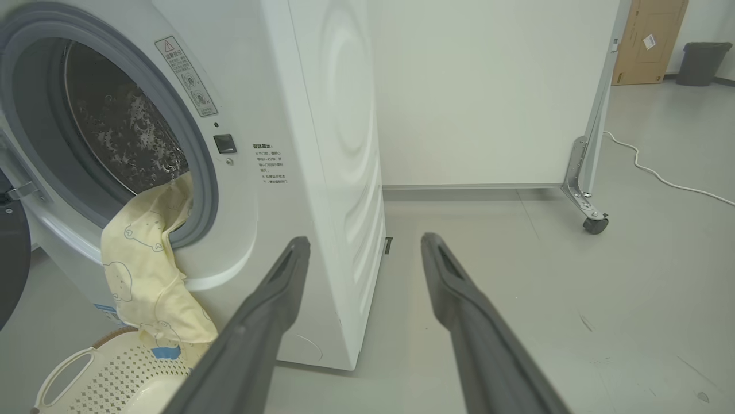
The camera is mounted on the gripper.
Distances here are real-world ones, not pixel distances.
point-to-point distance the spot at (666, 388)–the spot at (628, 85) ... 225.8 centimeters.
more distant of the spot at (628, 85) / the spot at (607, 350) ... The spot at (628, 85).
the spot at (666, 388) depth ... 46.2 centimeters.
